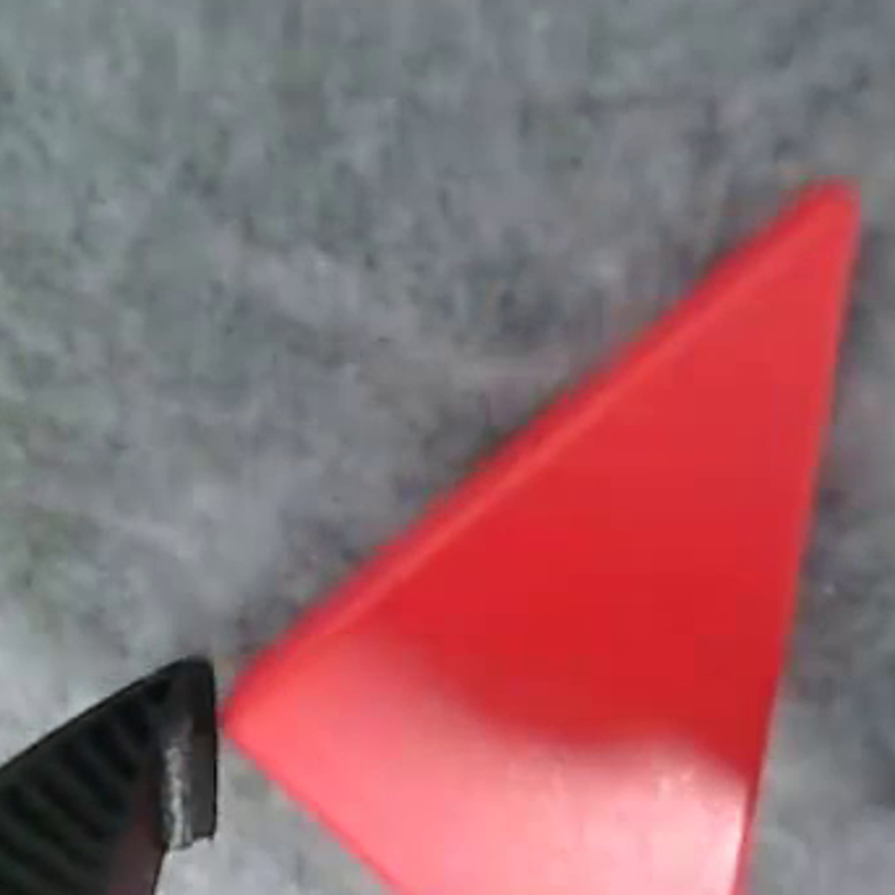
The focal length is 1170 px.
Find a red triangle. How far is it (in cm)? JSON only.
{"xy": [523, 711], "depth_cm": 10.6}
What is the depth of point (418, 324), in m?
0.101
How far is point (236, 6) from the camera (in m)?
0.094
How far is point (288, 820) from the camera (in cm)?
12.3
